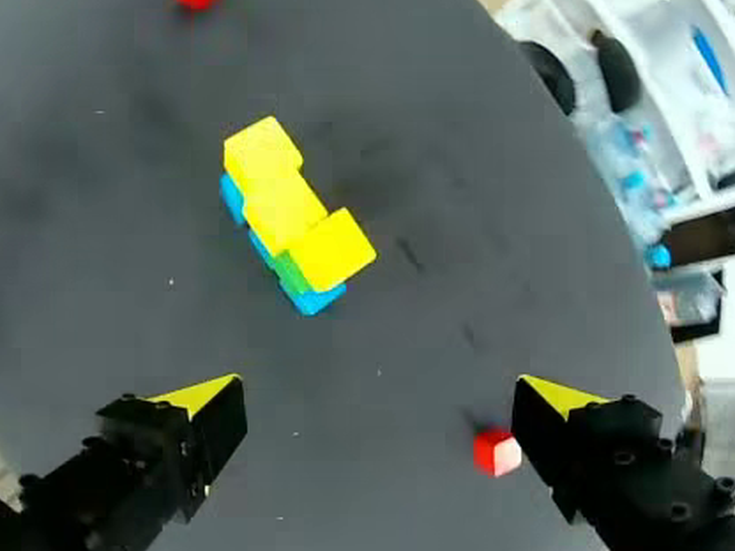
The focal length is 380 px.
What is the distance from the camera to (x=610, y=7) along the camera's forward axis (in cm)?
88.4

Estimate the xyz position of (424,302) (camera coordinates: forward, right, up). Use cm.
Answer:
(29.4, 4.5, -2.2)

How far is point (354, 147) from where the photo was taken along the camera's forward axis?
0.288 m

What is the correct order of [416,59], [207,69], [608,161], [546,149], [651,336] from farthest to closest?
[608,161], [651,336], [546,149], [416,59], [207,69]

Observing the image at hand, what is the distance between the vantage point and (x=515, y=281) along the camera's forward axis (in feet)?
1.080

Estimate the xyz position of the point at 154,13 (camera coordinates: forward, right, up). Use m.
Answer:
(0.236, -0.201, 0.233)

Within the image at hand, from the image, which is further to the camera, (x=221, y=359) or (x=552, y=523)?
(x=552, y=523)

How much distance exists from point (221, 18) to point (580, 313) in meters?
0.467

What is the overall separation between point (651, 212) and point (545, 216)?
1085mm

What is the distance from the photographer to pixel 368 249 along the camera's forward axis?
0.612ft

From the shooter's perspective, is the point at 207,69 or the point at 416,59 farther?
the point at 416,59

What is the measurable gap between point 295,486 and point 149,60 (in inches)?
13.97

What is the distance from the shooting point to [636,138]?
1.022 m

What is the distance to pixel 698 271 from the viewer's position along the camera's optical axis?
4.481ft

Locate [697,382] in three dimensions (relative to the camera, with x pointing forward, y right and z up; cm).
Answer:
(179.6, 230.6, -82.4)

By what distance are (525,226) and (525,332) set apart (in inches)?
4.09

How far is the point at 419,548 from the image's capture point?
0.267 metres

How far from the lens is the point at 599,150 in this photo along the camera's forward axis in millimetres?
1050

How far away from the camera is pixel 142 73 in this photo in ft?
0.759

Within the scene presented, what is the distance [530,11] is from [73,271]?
67.05 inches

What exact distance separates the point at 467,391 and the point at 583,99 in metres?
1.240

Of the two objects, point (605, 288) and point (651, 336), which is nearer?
point (605, 288)

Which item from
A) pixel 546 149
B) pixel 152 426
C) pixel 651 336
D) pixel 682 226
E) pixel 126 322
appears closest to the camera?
pixel 152 426
